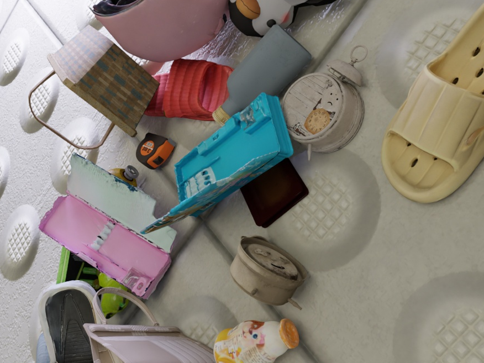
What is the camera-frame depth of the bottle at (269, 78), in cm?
73.9
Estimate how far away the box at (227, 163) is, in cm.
70.6
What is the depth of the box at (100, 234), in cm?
82.5
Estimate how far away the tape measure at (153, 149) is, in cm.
87.3
